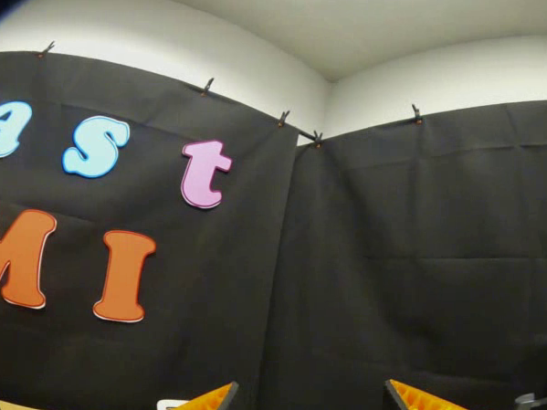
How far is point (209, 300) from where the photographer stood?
0.879 metres

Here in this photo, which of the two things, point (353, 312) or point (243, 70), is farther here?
point (243, 70)

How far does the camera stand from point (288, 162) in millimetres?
1187

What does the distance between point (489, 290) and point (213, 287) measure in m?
0.804

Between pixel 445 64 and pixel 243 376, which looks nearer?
pixel 243 376

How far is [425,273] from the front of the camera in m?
0.672

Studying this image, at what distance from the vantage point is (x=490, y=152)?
0.625 metres

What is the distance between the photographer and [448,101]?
128.9cm

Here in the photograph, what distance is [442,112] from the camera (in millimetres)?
808

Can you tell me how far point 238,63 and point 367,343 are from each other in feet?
6.621

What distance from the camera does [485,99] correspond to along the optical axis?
110.7 centimetres

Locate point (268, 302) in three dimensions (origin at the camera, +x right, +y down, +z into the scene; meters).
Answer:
(-0.023, 0.414, 1.039)

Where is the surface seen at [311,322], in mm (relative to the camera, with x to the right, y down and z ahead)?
(127, 455, 913)

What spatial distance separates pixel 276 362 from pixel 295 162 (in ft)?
3.122

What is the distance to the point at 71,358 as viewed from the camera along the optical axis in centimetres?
59.7

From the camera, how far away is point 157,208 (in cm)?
83.9

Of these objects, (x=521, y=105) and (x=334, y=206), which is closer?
(x=521, y=105)

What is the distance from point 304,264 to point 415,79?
4.894 feet

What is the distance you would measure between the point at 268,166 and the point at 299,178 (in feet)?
0.545

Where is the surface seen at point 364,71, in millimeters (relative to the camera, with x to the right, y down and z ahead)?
(656, -1223, 2007)

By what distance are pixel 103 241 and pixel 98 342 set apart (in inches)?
13.32

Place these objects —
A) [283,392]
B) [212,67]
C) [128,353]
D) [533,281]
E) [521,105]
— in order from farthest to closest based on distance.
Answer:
1. [212,67]
2. [283,392]
3. [128,353]
4. [521,105]
5. [533,281]

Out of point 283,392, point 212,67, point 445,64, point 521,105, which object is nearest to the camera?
point 521,105
